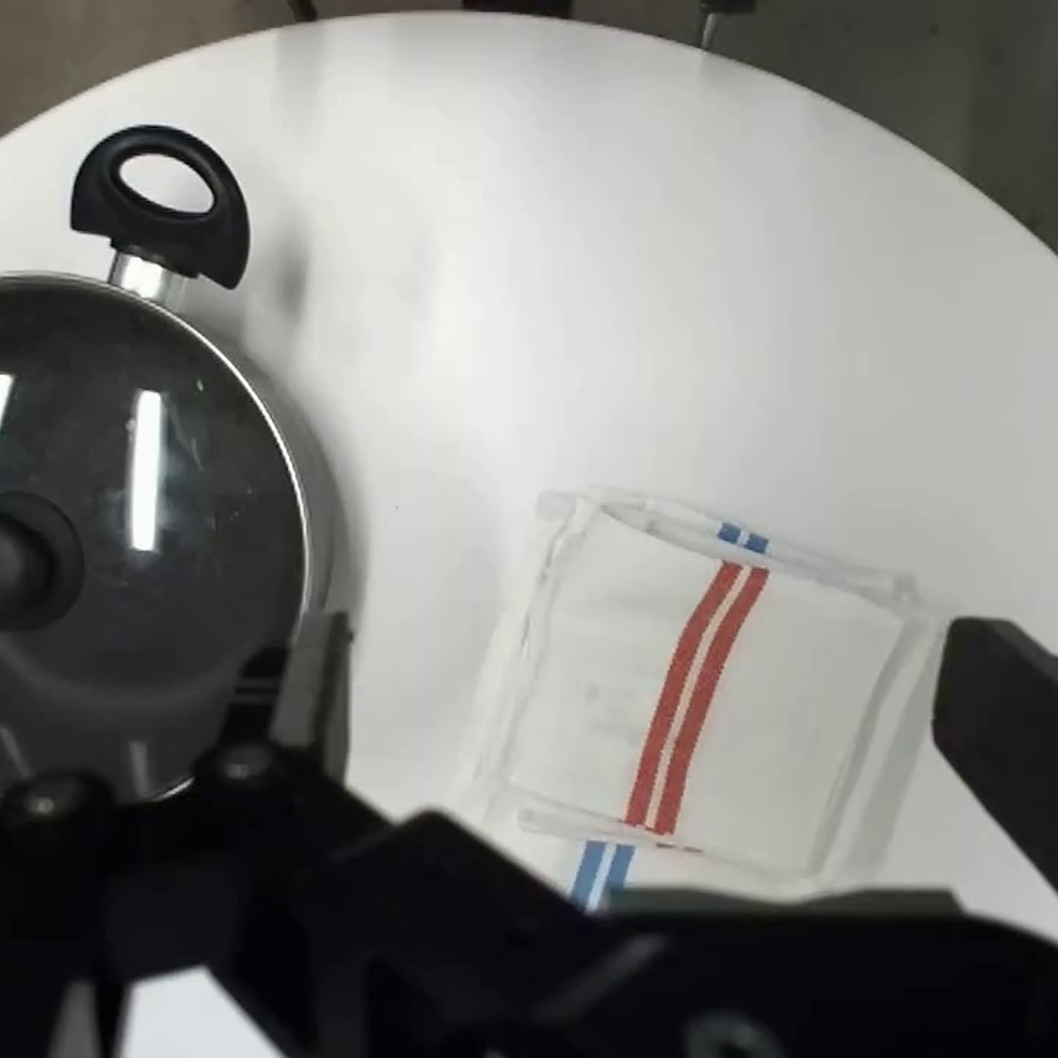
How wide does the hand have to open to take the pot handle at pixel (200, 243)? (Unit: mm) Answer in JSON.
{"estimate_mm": 54}

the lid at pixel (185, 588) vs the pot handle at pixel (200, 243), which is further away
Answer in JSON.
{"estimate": "lid"}

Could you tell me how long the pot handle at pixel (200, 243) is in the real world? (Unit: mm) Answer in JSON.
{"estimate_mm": 76}

